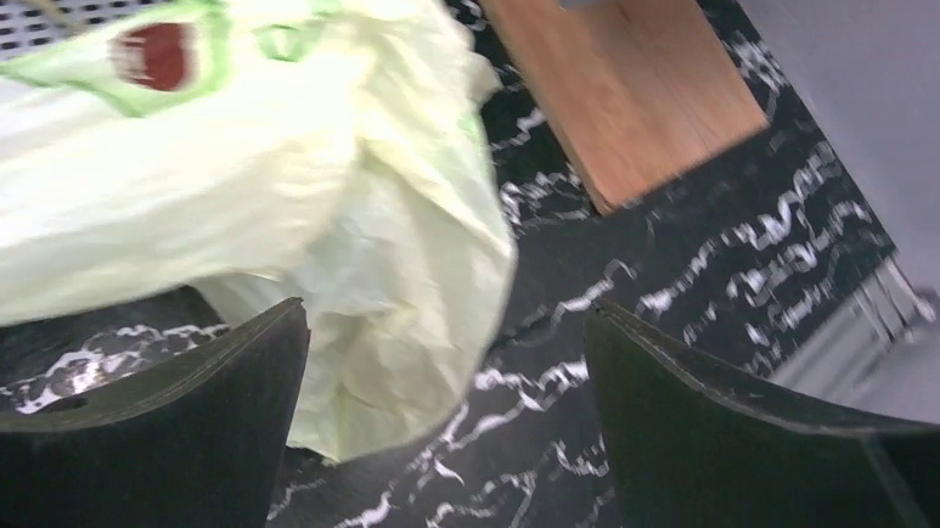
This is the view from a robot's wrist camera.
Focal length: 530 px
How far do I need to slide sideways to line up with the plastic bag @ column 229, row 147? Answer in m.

0.066 m left.

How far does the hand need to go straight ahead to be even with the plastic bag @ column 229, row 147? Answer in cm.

About 4.5 cm.

